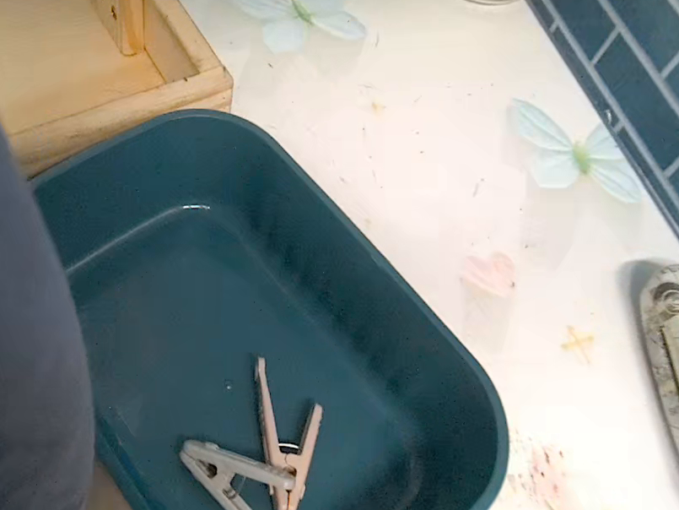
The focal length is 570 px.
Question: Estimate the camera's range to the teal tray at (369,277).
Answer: Somewhere near 296mm.

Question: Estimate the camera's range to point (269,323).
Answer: Somewhere near 318mm.

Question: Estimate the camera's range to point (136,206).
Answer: Somewhere near 310mm.

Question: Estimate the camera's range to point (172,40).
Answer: Somewhere near 363mm.

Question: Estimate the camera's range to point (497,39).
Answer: Somewhere near 519mm.

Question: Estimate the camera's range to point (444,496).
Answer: Somewhere near 273mm.

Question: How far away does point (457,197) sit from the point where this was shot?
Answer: The camera is 417mm from point (457,197).

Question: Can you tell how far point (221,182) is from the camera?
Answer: Somewhere near 321mm.

